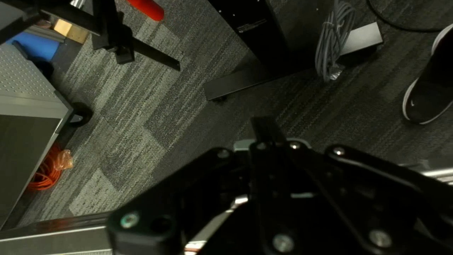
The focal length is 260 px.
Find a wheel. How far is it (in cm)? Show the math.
Pixel: (82, 115)
Endpoints: (78, 127), (83, 103)
Span in the image = sqrt((83 - 78)^2 + (127 - 103)^2) = 25 px
Physical span: about 12.7 cm
Depth = focal length * physical span / span in the image = 260 * 12.7 / 25 = 132.1 cm
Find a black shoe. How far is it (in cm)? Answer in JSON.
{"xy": [428, 81], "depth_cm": 82.7}
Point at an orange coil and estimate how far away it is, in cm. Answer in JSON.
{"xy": [46, 177], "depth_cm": 137.9}
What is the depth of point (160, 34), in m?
1.233
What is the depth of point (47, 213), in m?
1.408
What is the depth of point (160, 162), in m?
1.176
